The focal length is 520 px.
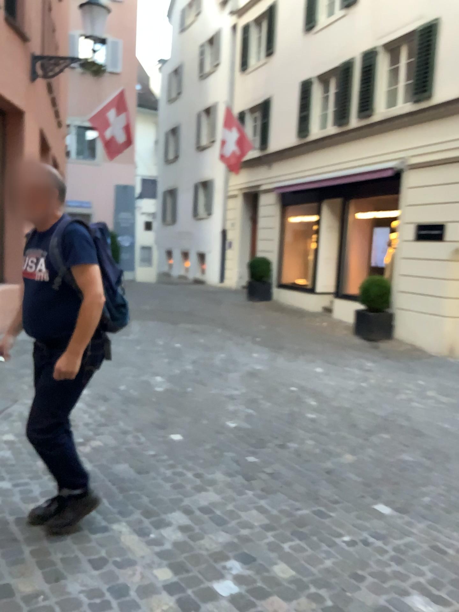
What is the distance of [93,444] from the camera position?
3465 mm

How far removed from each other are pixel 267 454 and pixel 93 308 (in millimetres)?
2111

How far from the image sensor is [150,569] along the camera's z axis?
2.17 metres

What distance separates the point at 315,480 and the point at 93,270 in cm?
214

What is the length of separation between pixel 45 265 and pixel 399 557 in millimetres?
2192

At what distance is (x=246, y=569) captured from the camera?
226 cm

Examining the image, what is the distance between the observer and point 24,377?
15.7 ft

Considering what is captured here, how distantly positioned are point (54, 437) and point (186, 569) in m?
0.79

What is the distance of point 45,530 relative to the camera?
7.59 ft

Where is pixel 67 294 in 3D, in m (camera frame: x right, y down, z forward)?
(-0.68, -0.02, 2.17)

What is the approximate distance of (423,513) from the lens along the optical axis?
3127 mm

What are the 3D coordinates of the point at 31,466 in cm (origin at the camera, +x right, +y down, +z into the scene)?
(-116, 98, 303)

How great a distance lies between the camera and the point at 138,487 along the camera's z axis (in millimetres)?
2912

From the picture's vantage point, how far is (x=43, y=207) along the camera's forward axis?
2.22m

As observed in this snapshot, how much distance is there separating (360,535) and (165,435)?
5.36ft

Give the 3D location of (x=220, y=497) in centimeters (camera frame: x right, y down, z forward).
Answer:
(-5, 112, 294)

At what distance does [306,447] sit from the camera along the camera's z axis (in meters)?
4.02
